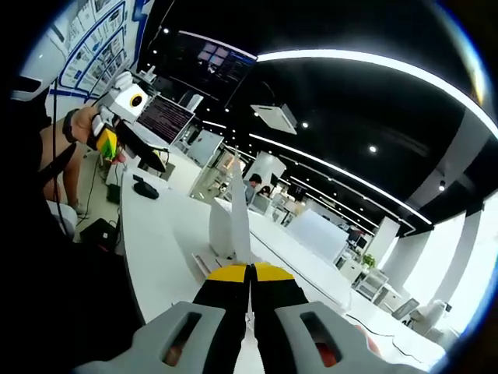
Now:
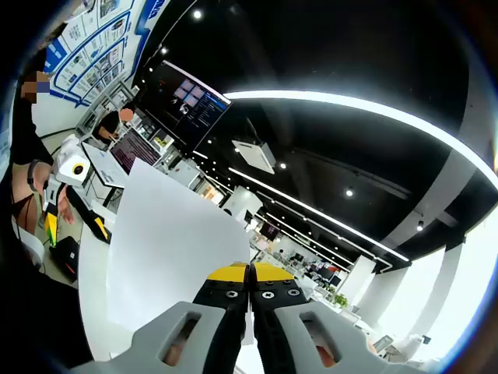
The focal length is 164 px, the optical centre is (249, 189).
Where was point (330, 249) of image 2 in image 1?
[355, 211]
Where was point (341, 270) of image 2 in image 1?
[366, 234]
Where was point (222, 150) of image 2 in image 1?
[241, 117]
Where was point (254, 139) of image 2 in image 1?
[273, 101]
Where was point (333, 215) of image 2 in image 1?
[358, 174]
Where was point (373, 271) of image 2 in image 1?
[397, 234]
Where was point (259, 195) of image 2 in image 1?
[282, 158]
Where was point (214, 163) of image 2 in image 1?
[233, 131]
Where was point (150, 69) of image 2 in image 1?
[154, 51]
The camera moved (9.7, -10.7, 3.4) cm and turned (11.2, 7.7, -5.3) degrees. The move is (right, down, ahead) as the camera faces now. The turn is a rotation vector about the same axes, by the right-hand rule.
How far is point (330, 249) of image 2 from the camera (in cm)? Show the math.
Same point in image 1: (355, 211)
Lens distortion: too large to triangulate
Estimated depth ≈ 485.7 cm
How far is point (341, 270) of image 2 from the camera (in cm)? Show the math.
Same point in image 1: (366, 234)
Lens distortion: too large to triangulate
Estimated depth ≈ 460.4 cm
